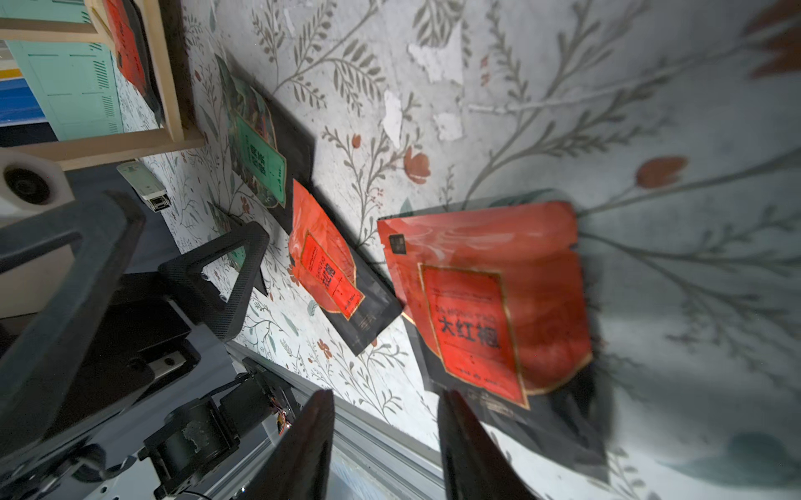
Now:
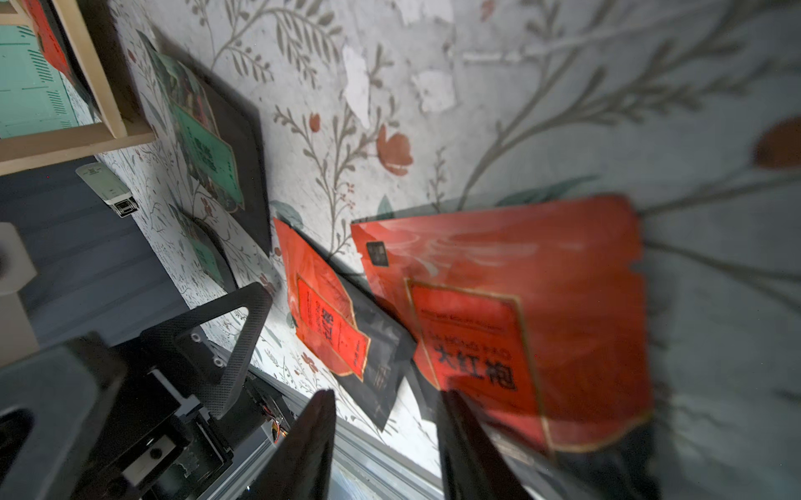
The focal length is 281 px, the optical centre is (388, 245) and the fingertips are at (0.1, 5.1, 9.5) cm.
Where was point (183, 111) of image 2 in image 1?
[245, 123]
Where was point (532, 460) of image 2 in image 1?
[511, 411]
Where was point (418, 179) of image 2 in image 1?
[433, 187]
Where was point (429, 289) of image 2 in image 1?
[437, 270]
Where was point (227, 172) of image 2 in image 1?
[276, 177]
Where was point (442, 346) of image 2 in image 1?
[444, 316]
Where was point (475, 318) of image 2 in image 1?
[470, 291]
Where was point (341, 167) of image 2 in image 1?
[374, 175]
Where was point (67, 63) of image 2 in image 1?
[145, 77]
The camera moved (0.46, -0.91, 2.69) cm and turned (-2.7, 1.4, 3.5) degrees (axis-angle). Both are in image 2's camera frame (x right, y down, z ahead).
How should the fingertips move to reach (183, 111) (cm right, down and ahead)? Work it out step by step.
In image 1: (245, 123)
Lens distortion: small
Corrected for the turn = (245, 123) rotated by (2.7, -1.4, -3.5) degrees = (225, 115)
Shift in x = 225 - 183 = 42 px
Pixels from centre = 225 - 388 = -163 px
Depth = (focal length · move right - pixels from centre · move ahead) / shift = (281 · 0.46 - (-163) · 2.69) / 42 = (129.26 - (-438.47)) / 42 = 567.73 / 42 = 13.5 cm
Right of the camera ≈ -9.8 cm
Down from the camera ≈ -6.0 cm
Offset = (right, down, depth) - fingertips = (-9.8, -6.0, 13.5) - (0.1, 5.1, 9.5) = (-9.9, -11.1, 4.0) cm
Between the fingers? no
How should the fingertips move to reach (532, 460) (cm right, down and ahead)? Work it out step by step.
In image 1: (511, 411)
Lens distortion: small
Corrected for the turn = (511, 411) rotated by (2.7, -1.4, -3.5) degrees = (509, 385)
Shift in y = 385 - 460 = -75 px
Pixels from centre = 385 - 245 = 140 px
Depth = (focal length · move down - pixels from centre · move ahead) / shift = (281 · (-0.91) - 140 · 2.69) / (-75) = (-255.71 - 376.6) / (-75) = -632.31 / (-75) = 8.4 cm
Right of the camera ≈ 4.3 cm
Down from the camera ≈ 6.0 cm
Offset = (right, down, depth) - fingertips = (4.3, 6.0, 8.4) - (0.1, 5.1, 9.5) = (4.2, 0.9, -1.1) cm
Between the fingers? maybe
